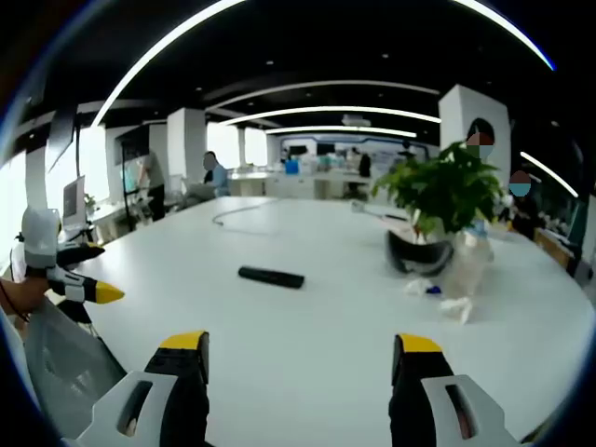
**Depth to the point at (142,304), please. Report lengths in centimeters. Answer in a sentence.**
The depth of the point at (142,304) is 29.8 cm.

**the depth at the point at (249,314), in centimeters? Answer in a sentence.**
In this image, the depth of the point at (249,314) is roughly 31.0 cm.

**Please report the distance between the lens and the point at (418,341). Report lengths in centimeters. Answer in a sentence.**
The camera is separated from the point at (418,341) by 8.5 cm.

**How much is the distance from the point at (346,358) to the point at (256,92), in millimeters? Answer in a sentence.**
The point at (346,358) and the point at (256,92) are 4140 mm apart.

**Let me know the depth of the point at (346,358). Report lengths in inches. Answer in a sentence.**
In this image, the depth of the point at (346,358) is roughly 8.9 in.

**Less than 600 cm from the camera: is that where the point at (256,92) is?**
Yes

